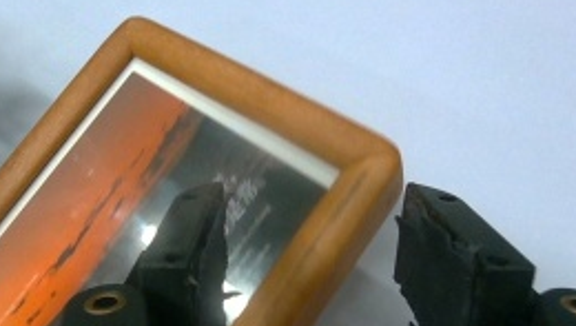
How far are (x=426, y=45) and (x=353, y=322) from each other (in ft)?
0.473

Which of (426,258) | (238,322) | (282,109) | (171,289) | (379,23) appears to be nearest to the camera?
(171,289)

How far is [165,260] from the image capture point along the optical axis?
7.1 centimetres

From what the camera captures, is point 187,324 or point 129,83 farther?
point 129,83

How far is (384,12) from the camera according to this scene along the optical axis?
26.2cm

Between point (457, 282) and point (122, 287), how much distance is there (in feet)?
0.171

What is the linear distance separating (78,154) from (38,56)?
13.9 cm

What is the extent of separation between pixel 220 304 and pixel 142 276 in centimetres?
2.3

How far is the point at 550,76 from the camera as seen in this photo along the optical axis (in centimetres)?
22.2

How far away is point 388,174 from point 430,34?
0.132 meters

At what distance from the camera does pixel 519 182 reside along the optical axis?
0.624ft

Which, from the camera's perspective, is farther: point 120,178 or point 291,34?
point 291,34

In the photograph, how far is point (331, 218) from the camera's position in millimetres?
138

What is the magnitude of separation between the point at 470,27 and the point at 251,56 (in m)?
0.110

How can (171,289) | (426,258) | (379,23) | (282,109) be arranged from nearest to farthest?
(171,289), (426,258), (282,109), (379,23)

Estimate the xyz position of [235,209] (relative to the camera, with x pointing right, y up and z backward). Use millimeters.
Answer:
(-16, -15, -149)

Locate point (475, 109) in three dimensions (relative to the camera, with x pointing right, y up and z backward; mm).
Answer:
(81, 23, -215)

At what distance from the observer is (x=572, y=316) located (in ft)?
0.213

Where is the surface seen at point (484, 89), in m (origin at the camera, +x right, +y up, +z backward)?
(0.087, 0.032, -0.222)

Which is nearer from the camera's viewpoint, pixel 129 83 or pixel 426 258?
pixel 426 258

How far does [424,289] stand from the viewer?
0.297ft

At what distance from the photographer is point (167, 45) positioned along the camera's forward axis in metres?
0.173

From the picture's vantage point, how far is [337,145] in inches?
5.77
